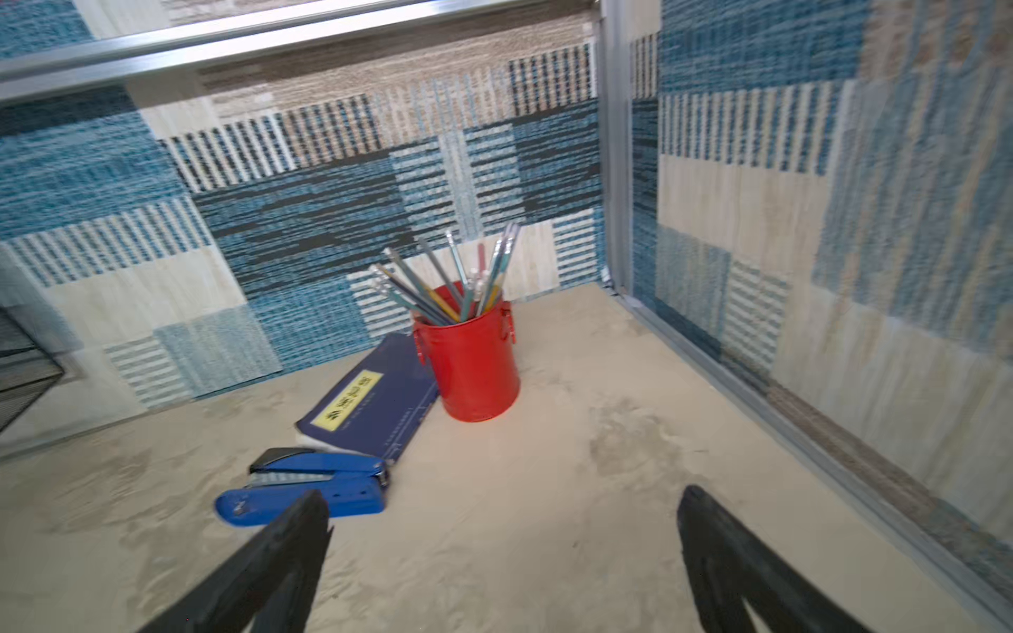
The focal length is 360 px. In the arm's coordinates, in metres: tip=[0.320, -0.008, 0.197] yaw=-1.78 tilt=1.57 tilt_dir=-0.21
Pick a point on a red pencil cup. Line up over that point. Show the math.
Red pencil cup: pixel (474, 367)
Where the gripper would land: below the picture
Offset right in the picture ≈ -0.043 m
Offset up in the picture ≈ 0.229 m
Picture right, in the arm's axes = (cos(yaw), sin(yaw)) = (cos(-1.78), sin(-1.78)) = (-0.208, -0.978)
Picture up, in the arm's axes = (-sin(yaw), cos(yaw)) = (0.978, -0.208)
Move = offset right × picture right + offset up × picture up = -0.043 × (-0.208, -0.978) + 0.229 × (0.978, -0.208) = (0.233, -0.006) m
New position = tip + move = (0.320, -0.008) + (0.233, -0.006) = (0.553, -0.014) m
Distance to move = √(0.233² + (-0.006)²) = 0.233 m
Lined up before the move (within 0.02 m)? 0.233 ≥ 0.02, so no
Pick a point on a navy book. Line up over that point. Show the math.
Navy book: pixel (372, 406)
Where the gripper would land: below the picture
Offset right in the picture ≈ -0.176 m
Offset up in the picture ≈ 0.263 m
Picture right, in the arm's axes = (cos(yaw), sin(yaw)) = (cos(-1.78), sin(-1.78)) = (-0.208, -0.978)
Picture up, in the arm's axes = (-sin(yaw), cos(yaw)) = (0.978, -0.208)
Move = offset right × picture right + offset up × picture up = -0.176 × (-0.208, -0.978) + 0.263 × (0.978, -0.208) = (0.294, 0.117) m
New position = tip + move = (0.320, -0.008) + (0.294, 0.117) = (0.614, 0.109) m
Distance to move = √(0.294² + 0.117²) = 0.316 m
Lined up before the move (within 0.02 m)? 0.316 ≥ 0.02, so no
